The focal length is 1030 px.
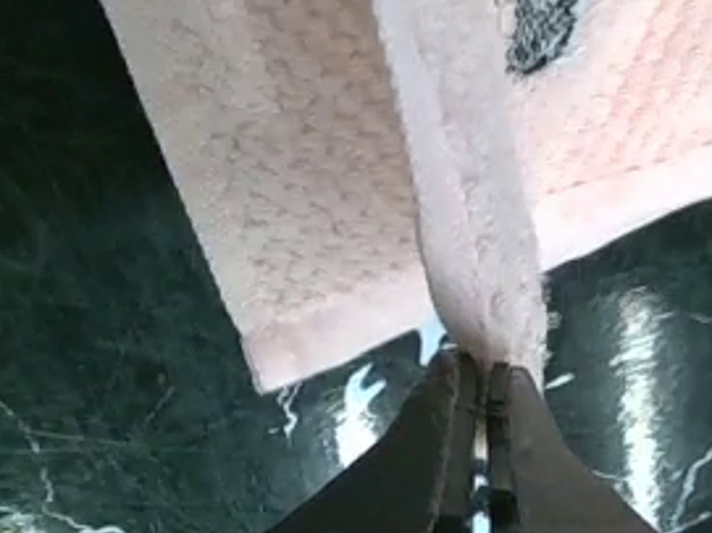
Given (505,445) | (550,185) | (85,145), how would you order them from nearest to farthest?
(505,445), (85,145), (550,185)

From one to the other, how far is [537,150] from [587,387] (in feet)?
0.210

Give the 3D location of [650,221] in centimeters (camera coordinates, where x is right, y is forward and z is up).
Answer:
(6.0, 20.2, 0.9)

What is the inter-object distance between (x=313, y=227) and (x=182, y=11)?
1.70 inches

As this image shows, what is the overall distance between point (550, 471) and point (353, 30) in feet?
0.297

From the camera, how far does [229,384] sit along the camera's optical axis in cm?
19.3

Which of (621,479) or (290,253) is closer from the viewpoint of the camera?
(290,253)

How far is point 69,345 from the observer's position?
180 mm

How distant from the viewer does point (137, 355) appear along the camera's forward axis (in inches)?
7.25

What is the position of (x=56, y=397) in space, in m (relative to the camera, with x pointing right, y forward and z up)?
(-0.050, 0.184, -0.022)

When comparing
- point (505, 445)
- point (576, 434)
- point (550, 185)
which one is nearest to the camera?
point (505, 445)

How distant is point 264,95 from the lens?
0.548ft

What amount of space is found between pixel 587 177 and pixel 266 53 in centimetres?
6.5

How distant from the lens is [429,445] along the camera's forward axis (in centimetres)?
10.6

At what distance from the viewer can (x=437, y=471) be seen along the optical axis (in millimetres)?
98

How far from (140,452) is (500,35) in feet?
0.326

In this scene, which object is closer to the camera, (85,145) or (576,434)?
(85,145)

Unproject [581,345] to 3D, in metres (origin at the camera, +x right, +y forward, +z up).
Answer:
(0.048, 0.215, -0.017)

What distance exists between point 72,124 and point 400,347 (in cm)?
7.5

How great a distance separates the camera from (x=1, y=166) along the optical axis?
16.2cm

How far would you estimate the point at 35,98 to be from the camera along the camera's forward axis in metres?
0.158

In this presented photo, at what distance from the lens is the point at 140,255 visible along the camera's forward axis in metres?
0.175
